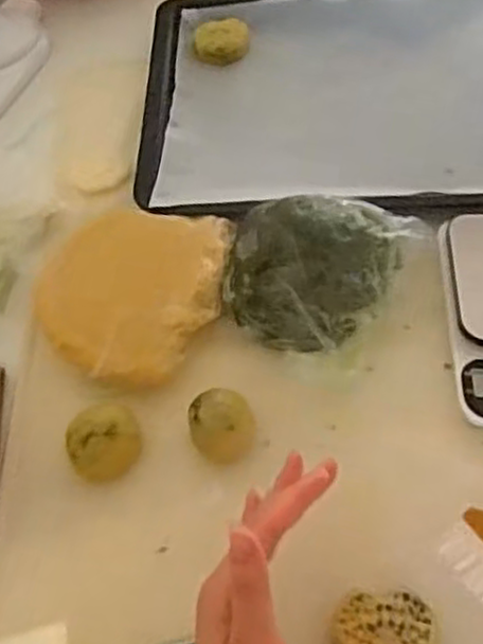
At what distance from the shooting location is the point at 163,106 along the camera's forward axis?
0.727 metres

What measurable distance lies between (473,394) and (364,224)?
144 millimetres

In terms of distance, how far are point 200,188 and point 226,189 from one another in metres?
0.023

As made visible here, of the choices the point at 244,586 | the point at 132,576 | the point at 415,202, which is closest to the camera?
the point at 244,586

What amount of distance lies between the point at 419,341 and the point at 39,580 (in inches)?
12.46

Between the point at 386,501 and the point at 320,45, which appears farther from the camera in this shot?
the point at 320,45

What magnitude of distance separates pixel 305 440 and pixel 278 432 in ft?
0.068

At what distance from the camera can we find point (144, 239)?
0.628 m

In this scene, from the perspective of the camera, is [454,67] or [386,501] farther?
[454,67]

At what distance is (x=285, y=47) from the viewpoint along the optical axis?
2.596 feet

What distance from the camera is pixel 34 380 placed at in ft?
1.992

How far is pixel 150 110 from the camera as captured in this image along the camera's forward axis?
0.719 m

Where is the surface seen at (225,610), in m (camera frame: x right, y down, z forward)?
(-0.009, 0.144, 0.415)

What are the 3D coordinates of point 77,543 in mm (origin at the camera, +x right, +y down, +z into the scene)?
(-110, 146, 539)

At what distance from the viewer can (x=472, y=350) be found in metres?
0.571

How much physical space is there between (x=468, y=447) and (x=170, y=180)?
1.080ft

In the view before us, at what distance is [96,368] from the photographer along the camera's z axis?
570mm

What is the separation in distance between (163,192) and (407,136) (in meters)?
0.239

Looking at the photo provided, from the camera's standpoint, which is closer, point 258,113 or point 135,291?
point 135,291

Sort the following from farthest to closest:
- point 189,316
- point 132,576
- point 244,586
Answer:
point 189,316 → point 132,576 → point 244,586

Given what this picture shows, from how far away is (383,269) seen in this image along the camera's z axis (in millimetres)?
569

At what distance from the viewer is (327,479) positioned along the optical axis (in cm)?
44.8

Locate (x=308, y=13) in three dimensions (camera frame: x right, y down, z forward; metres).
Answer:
(0.075, -0.341, 0.810)
